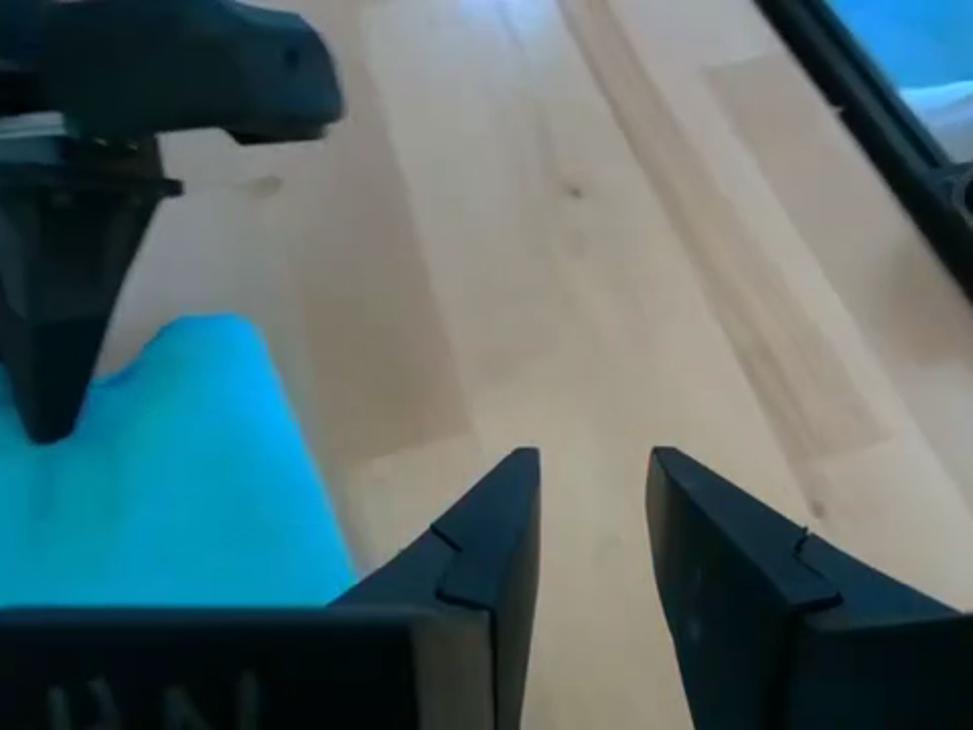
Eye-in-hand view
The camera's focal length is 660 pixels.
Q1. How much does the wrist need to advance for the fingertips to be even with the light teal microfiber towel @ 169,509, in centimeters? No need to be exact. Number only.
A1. 6

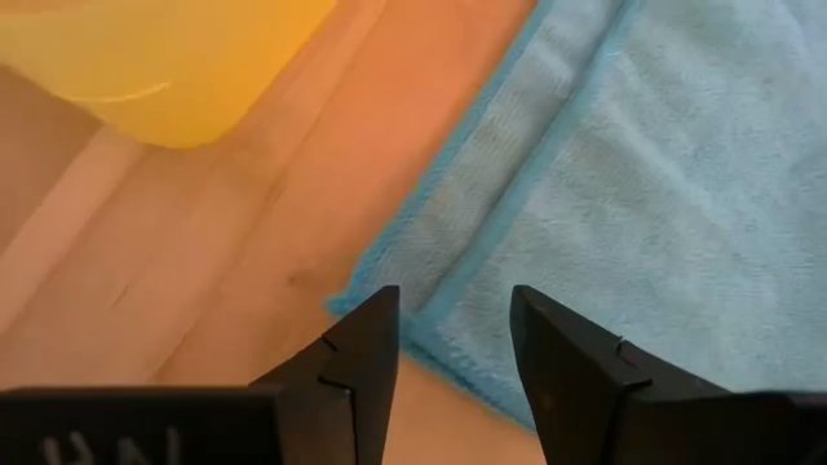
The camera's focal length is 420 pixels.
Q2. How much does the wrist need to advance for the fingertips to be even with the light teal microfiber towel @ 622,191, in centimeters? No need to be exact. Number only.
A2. 5

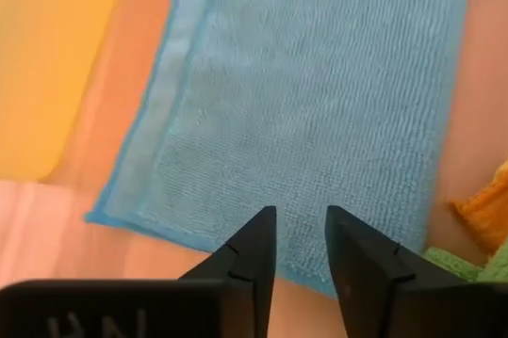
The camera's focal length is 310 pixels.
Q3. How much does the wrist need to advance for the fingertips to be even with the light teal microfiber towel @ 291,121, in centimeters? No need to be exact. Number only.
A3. 5

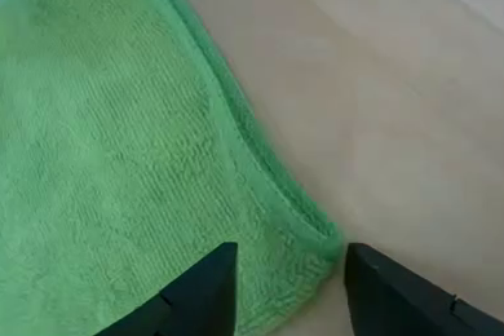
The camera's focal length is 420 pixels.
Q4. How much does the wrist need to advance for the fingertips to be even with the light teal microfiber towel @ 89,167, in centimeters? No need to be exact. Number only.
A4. 6

